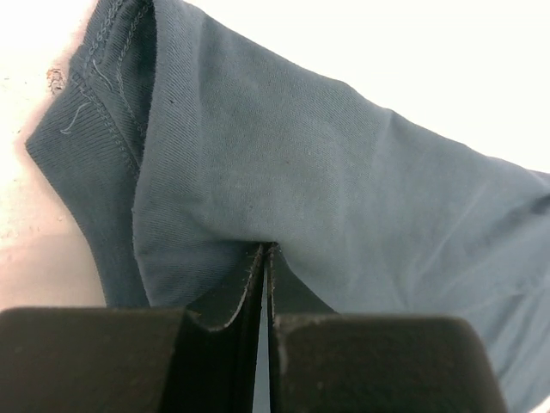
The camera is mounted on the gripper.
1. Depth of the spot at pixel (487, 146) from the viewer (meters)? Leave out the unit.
0.231
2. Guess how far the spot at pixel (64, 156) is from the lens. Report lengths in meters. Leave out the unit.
0.098
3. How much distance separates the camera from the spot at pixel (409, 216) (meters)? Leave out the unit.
0.198
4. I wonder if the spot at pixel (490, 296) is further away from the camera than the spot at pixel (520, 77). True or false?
True.
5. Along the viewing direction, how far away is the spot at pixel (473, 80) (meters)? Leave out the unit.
0.202
